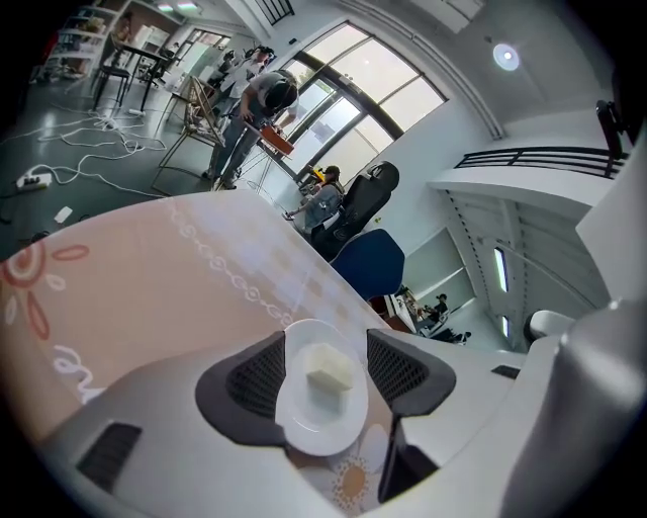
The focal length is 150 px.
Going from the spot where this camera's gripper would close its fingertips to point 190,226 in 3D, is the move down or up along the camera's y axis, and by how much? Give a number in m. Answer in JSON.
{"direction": "up", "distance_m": 0.088}

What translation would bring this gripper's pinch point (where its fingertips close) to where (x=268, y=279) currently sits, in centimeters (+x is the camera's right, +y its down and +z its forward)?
(-7.8, -2.6, 7.3)

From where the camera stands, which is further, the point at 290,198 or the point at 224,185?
the point at 290,198

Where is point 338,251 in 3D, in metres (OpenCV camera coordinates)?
(0.098, -0.047, 1.099)

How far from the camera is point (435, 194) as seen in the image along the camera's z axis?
9.517ft

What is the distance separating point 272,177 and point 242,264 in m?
2.747

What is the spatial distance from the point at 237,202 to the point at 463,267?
17.272ft

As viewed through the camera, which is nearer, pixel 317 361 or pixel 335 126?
pixel 317 361

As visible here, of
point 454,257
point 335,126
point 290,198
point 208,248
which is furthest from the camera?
point 454,257

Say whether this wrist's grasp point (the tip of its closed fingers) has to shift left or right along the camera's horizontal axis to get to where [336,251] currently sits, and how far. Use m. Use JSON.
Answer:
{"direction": "right", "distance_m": 0.075}

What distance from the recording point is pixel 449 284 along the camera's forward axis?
12.249ft

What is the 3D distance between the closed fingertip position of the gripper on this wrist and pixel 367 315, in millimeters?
244

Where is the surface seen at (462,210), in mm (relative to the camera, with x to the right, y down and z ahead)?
(3111, -1062, 2663)

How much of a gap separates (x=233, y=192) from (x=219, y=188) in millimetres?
1369

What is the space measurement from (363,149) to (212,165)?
3.162m

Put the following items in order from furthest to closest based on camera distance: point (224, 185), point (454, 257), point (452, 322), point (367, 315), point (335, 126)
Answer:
point (452, 322) > point (454, 257) > point (335, 126) > point (224, 185) > point (367, 315)

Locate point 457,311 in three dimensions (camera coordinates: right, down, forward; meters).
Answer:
(4.177, 1.679, 3.752)

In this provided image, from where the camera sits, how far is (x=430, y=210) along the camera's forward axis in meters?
3.073

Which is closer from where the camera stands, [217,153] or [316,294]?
[316,294]

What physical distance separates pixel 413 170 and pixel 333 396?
12.745ft

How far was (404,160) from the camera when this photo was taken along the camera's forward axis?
107.75 inches

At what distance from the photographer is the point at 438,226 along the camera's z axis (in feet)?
10.443

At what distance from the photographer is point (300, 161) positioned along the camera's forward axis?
3208mm

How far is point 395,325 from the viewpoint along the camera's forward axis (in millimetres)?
1310

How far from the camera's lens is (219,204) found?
186mm

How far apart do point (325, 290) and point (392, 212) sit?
353.3 centimetres

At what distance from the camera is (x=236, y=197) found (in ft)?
0.730
